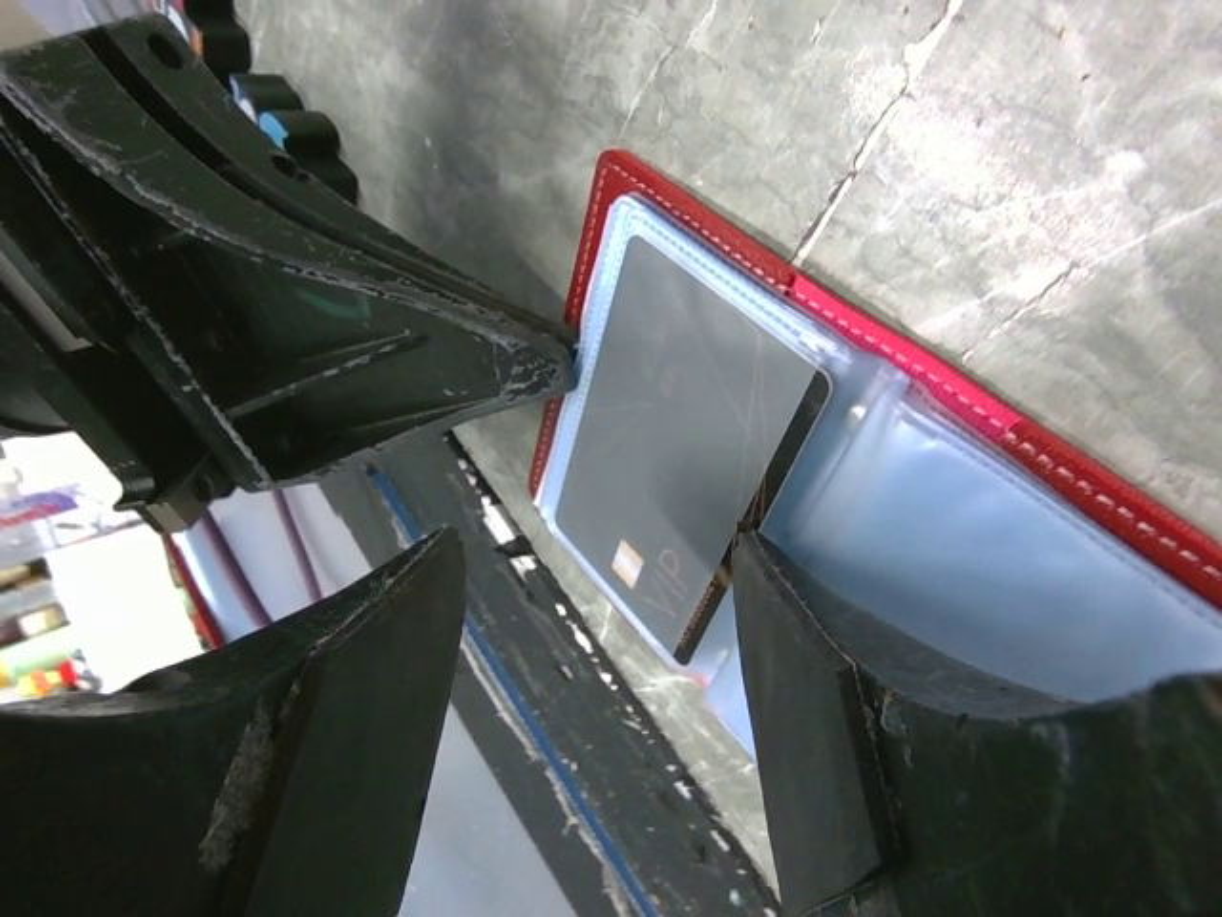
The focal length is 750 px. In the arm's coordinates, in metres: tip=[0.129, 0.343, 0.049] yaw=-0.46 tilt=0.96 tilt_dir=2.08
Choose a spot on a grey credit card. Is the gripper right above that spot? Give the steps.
Grey credit card: at (701, 409)
Going straight down, the gripper lands at: (685, 513)
Gap right in the image ≈ 0.003 m
Gap up in the image ≈ 0.025 m
Image right, in the arm's axes = (cos(yaw), sin(yaw)) = (cos(-0.46), sin(-0.46)) = (0.896, -0.444)
Image up, in the arm's axes = (-sin(yaw), cos(yaw)) = (0.444, 0.896)
Move = gap right × image right + gap up × image up = 0.003 × (0.896, -0.444) + 0.025 × (0.444, 0.896) = (0.014, 0.021) m
Goal = tip + move = (0.129, 0.343) + (0.014, 0.021) = (0.143, 0.364) m
Distance to move = √(0.014² + 0.021²) = 0.025 m
Lined up (within 0.02 m)? 0.025 ≥ 0.02, so no
